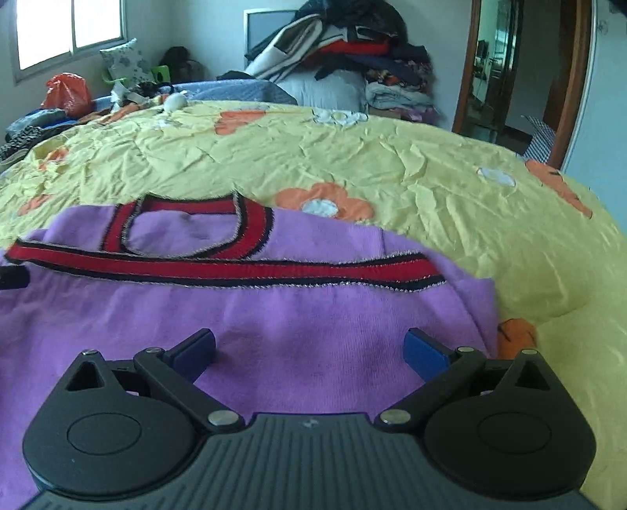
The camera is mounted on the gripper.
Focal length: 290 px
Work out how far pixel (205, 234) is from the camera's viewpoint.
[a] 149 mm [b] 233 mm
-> b
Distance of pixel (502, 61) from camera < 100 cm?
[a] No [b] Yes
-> a
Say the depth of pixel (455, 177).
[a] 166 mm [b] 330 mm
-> b
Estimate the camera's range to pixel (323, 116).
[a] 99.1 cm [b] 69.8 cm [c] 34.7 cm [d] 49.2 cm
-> d
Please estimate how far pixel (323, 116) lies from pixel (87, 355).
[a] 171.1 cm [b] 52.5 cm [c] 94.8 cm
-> b
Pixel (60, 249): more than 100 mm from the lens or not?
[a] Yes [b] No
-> a
